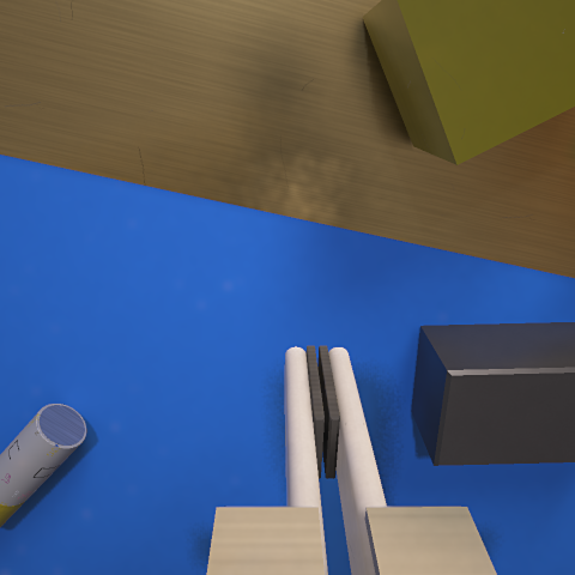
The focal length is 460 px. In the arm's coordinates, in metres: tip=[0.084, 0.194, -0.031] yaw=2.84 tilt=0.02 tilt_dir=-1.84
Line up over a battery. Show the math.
Battery: at (18, 472)
Where the gripper would land: (304, 284)
Gap right in the picture ≈ -0.111 m
Gap up in the picture ≈ -0.072 m
Picture right, in the arm's axes = (cos(yaw), sin(yaw)) = (cos(2.84), sin(2.84)) = (-0.955, 0.297)
Picture up, in the arm's axes = (-sin(yaw), cos(yaw)) = (-0.297, -0.955)
Move = gap right × picture right + gap up × picture up = -0.111 × (-0.955, 0.297) + (-0.072) × (-0.297, -0.955) = (0.127, 0.036) m
Goal = tip + move = (0.084, 0.194) + (0.127, 0.036) = (0.211, 0.230) m
Distance to move = √(0.127² + 0.036²) = 0.132 m
Lined up before the move (within 0.02 m)? 0.132 ≥ 0.02, so no
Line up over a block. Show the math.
Block: at (542, 392)
Where the gripper would land: (304, 284)
Gap right in the picture ≈ 0.078 m
Gap up in the picture ≈ -0.025 m
Picture right, in the arm's axes = (cos(yaw), sin(yaw)) = (cos(2.84), sin(2.84)) = (-0.955, 0.297)
Picture up, in the arm's axes = (-sin(yaw), cos(yaw)) = (-0.297, -0.955)
Move = gap right × picture right + gap up × picture up = 0.078 × (-0.955, 0.297) + (-0.025) × (-0.297, -0.955) = (-0.067, 0.047) m
Goal = tip + move = (0.084, 0.194) + (-0.067, 0.047) = (0.017, 0.241) m
Distance to move = √((-0.067)² + 0.047²) = 0.082 m
Lined up before the move (within 0.02 m)? 0.082 ≥ 0.02, so no
